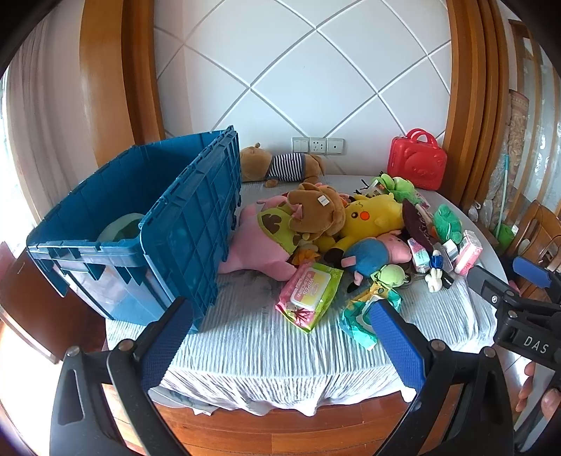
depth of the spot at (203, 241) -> 0.347m
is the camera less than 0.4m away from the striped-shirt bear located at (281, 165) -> no
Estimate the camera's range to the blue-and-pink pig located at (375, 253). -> 0.482m
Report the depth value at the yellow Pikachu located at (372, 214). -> 0.547m
